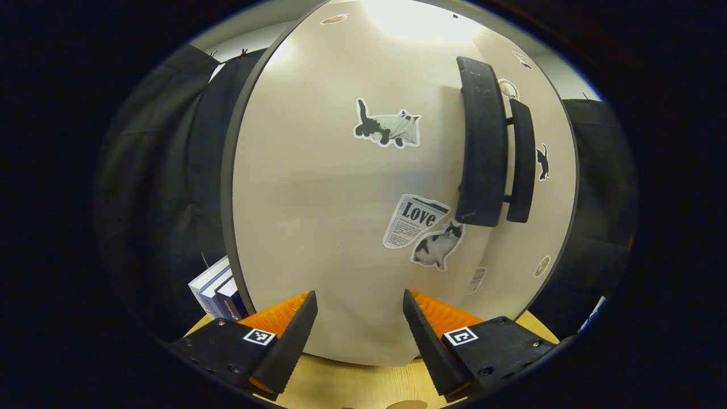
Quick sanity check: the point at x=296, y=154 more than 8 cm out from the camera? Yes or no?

Yes.

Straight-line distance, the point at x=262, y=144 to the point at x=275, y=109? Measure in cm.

roughly 4.2 cm

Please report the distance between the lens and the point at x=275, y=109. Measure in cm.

I'd say 14.0 cm.

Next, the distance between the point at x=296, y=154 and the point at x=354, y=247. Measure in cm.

That's roughly 11.1 cm.

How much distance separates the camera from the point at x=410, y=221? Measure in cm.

Around 15.8 cm.

